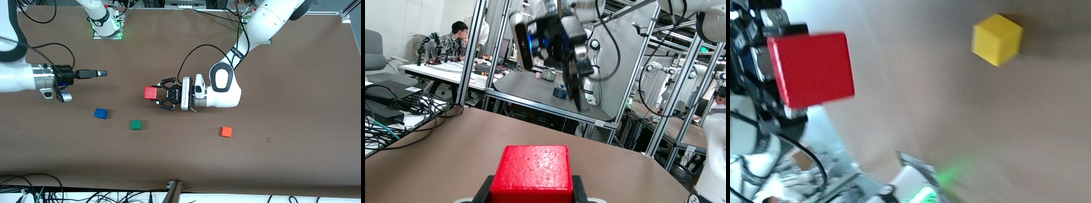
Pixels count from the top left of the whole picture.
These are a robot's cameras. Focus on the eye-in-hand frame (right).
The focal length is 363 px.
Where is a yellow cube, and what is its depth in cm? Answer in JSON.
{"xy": [997, 40], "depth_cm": 50.7}
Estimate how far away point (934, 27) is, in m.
0.686
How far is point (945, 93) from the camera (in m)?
0.786
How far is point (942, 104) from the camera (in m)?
0.818
